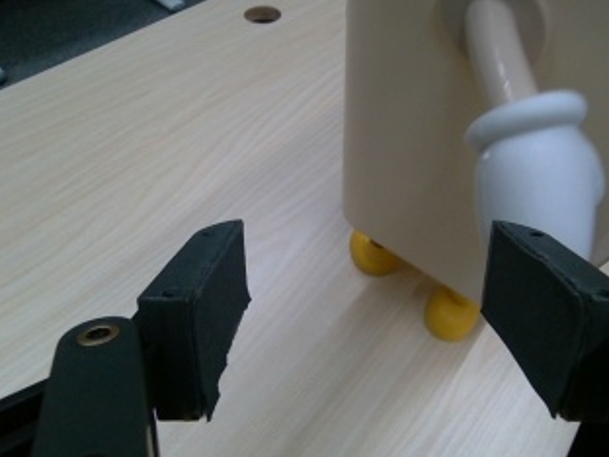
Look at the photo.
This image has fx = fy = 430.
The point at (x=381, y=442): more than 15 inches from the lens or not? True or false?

False.

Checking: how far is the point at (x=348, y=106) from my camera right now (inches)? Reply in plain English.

That's 7.9 inches.

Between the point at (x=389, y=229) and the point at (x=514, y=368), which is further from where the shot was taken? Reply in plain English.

The farther one is the point at (x=514, y=368).

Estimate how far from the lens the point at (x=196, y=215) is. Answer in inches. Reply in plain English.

Estimated at 14.3 inches.

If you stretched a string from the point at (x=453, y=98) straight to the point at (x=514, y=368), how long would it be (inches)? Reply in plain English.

Just about 8.4 inches.

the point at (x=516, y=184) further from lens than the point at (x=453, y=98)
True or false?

False.

